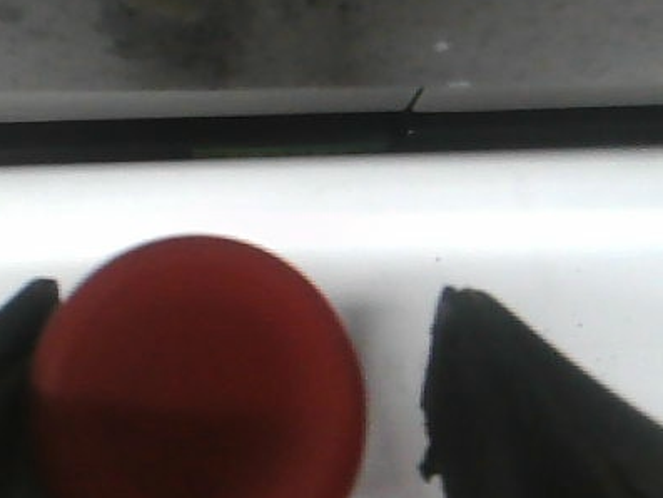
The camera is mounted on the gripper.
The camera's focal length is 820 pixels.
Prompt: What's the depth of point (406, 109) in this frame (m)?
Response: 0.185

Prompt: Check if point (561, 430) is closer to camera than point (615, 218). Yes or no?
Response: yes

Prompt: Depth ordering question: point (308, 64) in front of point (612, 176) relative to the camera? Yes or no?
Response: yes

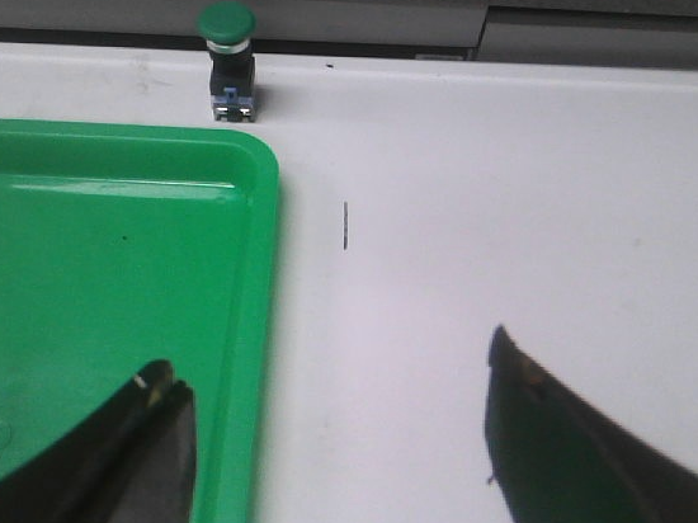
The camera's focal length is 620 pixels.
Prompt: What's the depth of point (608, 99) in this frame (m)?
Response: 0.478

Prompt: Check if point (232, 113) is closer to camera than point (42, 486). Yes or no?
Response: no

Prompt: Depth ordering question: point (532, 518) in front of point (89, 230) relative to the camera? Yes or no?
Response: yes

